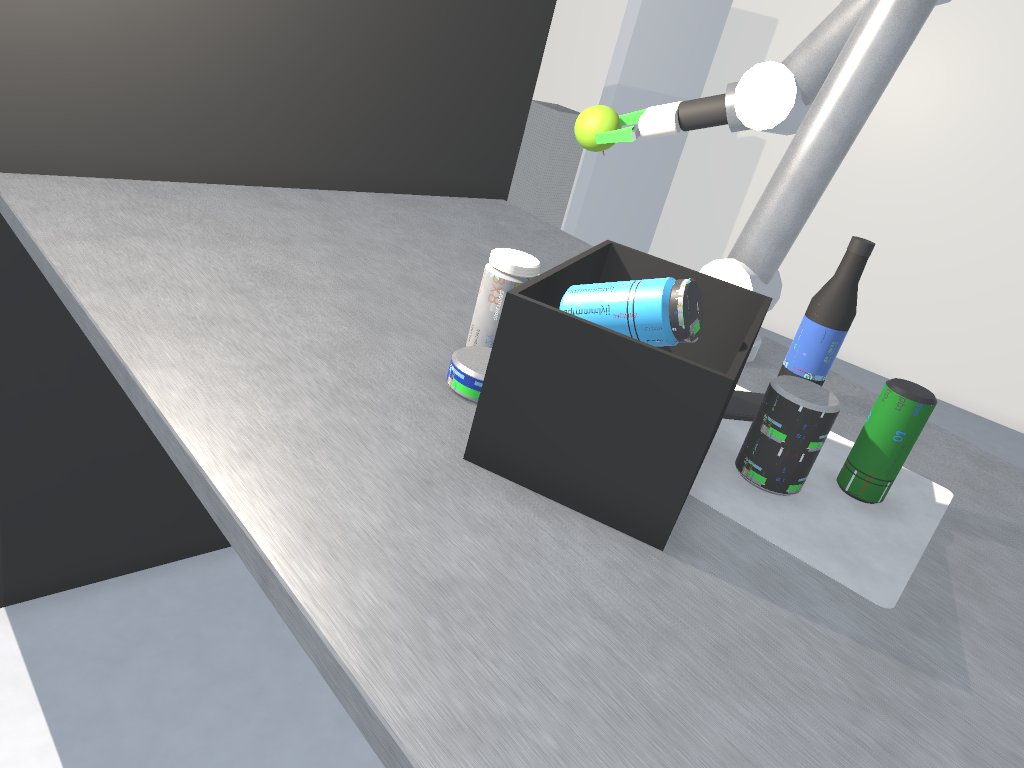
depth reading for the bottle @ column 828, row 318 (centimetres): 102.1
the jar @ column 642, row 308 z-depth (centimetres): 67.2
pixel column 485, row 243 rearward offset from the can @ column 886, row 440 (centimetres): 57.9
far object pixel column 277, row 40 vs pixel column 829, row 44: pixel column 277, row 40
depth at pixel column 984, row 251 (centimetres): 366.1
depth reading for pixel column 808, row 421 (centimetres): 77.8
